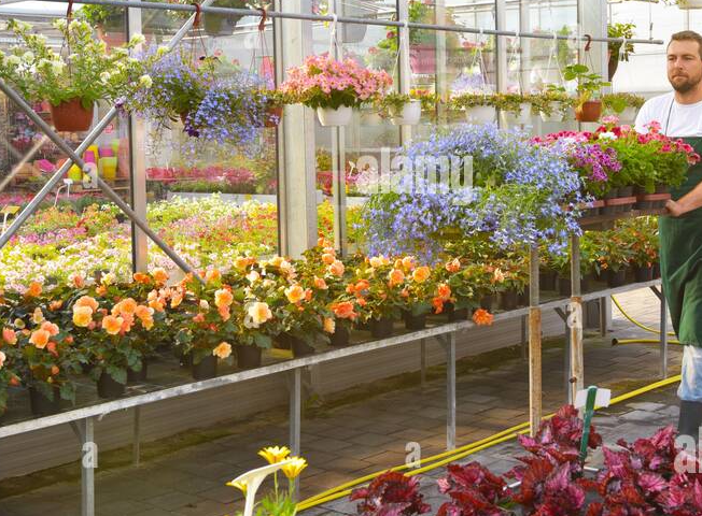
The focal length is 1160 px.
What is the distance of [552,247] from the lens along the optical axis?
14.9ft

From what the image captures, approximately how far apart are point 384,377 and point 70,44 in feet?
10.1

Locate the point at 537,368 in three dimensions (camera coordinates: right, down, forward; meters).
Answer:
(0.78, 0.46, 4.81)

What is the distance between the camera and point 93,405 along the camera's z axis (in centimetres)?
416

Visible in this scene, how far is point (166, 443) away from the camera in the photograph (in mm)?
5904

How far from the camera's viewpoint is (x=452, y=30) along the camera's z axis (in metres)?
6.94

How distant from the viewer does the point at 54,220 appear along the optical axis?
5.44 m

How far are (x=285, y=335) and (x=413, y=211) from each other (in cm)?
93

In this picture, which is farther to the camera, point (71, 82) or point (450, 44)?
point (450, 44)

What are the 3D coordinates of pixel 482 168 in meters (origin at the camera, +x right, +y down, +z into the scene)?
(0.52, -0.35, 4.53)

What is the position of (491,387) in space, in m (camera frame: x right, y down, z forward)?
(0.87, 0.80, 7.12)

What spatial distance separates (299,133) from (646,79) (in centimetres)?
599

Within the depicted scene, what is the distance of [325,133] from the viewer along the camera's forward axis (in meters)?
6.72

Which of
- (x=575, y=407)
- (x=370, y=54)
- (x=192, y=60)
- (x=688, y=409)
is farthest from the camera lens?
(x=370, y=54)

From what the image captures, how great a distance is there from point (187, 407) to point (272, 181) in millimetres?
1362

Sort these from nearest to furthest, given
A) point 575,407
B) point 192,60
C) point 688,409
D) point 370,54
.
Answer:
point 575,407 → point 688,409 → point 192,60 → point 370,54

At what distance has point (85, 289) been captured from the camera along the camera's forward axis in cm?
489

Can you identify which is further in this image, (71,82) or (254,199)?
(254,199)

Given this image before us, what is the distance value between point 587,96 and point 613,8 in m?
2.15

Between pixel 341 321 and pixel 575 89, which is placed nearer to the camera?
pixel 341 321

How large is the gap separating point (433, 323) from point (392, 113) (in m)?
1.27

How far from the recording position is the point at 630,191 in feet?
15.7

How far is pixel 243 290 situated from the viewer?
492cm
